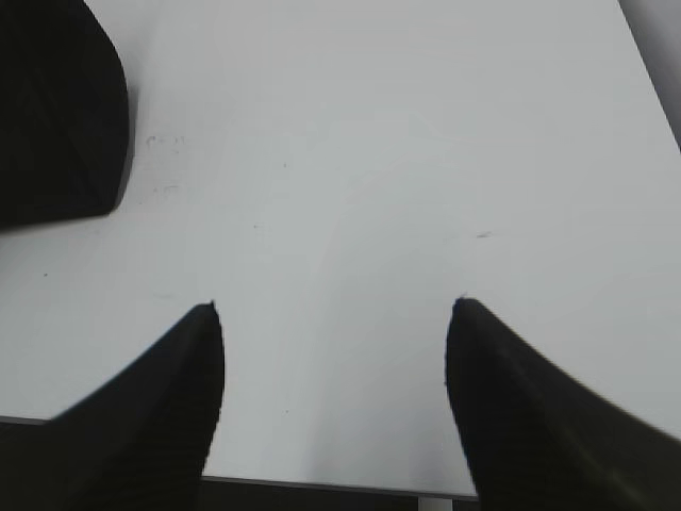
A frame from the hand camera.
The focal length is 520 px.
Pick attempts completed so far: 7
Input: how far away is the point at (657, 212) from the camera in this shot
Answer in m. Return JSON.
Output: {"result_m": 0.391}
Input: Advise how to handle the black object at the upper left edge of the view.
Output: Approach it slowly and check its full shape first, since only part of it is in view.
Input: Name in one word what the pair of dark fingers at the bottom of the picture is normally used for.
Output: Gripping
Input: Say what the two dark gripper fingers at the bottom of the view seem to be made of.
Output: Black plastic or rubber
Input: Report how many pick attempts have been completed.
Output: 7 pick attempts
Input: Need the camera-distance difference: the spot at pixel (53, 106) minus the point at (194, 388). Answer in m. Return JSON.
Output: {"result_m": 0.232}
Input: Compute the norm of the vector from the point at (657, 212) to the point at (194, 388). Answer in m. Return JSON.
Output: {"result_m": 0.396}
